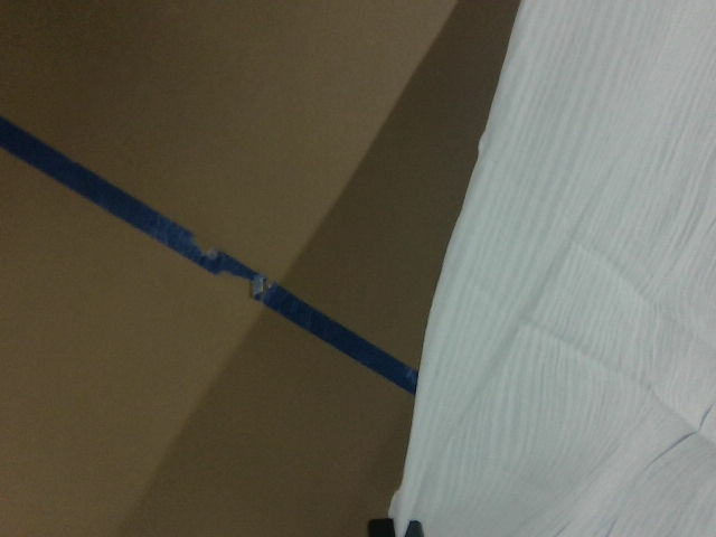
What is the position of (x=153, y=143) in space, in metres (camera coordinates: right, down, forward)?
(-0.082, -0.051, 0.209)

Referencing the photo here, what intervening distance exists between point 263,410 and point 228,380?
20 millimetres

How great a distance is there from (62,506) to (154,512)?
0.036 metres

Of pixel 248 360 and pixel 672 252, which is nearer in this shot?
pixel 248 360

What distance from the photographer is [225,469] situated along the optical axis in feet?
0.736

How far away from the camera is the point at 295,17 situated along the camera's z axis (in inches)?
8.68

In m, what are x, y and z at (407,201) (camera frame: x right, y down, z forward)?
(0.022, -0.032, 0.238)

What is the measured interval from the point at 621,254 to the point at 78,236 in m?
0.239

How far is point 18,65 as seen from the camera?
0.195m

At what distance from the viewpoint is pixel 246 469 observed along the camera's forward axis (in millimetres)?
226

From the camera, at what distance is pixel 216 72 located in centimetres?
21.4

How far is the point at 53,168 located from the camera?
0.654 feet

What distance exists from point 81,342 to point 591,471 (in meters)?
0.237

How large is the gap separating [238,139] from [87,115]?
58 mm

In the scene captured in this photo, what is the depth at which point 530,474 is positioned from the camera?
0.241m

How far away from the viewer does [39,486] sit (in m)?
0.205

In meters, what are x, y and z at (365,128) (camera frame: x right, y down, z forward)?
(0.003, -0.064, 0.231)

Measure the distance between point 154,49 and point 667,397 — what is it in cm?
28.6

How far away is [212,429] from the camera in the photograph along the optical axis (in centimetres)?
22.2

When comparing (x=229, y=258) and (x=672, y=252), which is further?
(x=672, y=252)

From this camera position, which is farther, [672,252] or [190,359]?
[672,252]
